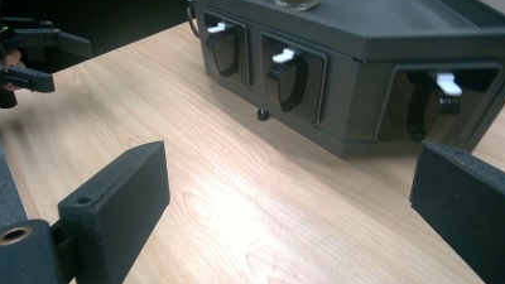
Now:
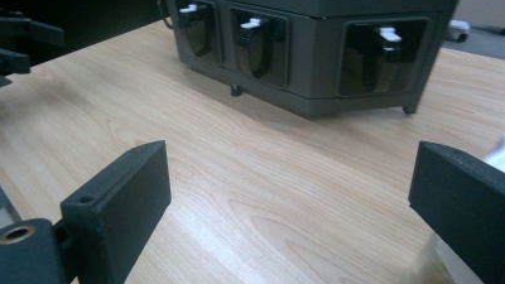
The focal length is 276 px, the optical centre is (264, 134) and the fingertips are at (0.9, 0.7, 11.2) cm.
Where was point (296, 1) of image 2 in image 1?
[338, 39]
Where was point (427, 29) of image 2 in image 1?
[496, 78]
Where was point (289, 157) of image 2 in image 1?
[315, 204]
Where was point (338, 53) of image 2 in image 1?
[382, 99]
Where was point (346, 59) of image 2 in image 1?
[390, 106]
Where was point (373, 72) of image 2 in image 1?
[420, 117]
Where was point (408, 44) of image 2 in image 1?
[470, 94]
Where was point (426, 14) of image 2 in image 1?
[498, 61]
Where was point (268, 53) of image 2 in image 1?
[300, 85]
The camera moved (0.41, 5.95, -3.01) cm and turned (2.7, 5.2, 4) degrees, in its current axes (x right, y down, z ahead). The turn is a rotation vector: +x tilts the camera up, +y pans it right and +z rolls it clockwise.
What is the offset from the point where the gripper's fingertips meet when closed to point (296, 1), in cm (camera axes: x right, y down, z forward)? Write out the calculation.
In image 1: (338, 39)
Lens distortion: small
With the camera's turn undone = (338, 39) rotated by (-2.7, -5.2, -4) degrees = (305, 51)
Shift in y = 51 - 1 = 50 px
Pixels from centre = 51 - 134 = -83 px
Depth = (focal length × move down - pixels from centre × move ahead) / shift = (276 × 5.95 - (-83) × (-3.01)) / 50 = (1642.2 - 249.83) / 50 = 1392.37 / 50 = 27.8 cm
Right of the camera = (x - centre x) × depth / focal length = (296 - 264) × 27.8 / 276 = 3.2 cm
Down from the camera = (y - centre y) × depth / focal length = (1 - 134) × 27.8 / 276 = -13.4 cm
From the fingertips = (right, down, depth) - fingertips = (3.2, -13.4, 27.8) - (0.9, 0.7, 11.2) = (2.3, -14.1, 16.6) cm
Is that point where the fingertips would close? no
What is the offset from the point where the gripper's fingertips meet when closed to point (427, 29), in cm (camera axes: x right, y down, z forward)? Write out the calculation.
In image 1: (496, 78)
Lens distortion: small
With the camera's turn undone = (496, 78) rotated by (-2.7, -5.2, -4) degrees = (451, 81)
Shift in y = 81 - 29 = 52 px
Pixels from centre = 81 - 134 = -53 px
Depth = (focal length × move down - pixels from centre × move ahead) / shift = (276 × 5.95 - (-53) × (-3.01)) / 52 = (1642.2 - 159.53) / 52 = 1482.67 / 52 = 28.5 cm
Right of the camera ≈ 17.0 cm
Down from the camera ≈ -10.9 cm
From the fingertips = (right, down, depth) - fingertips = (17.0, -10.9, 28.5) - (0.9, 0.7, 11.2) = (16.1, -11.6, 17.3) cm
Is that point where the fingertips would close? no
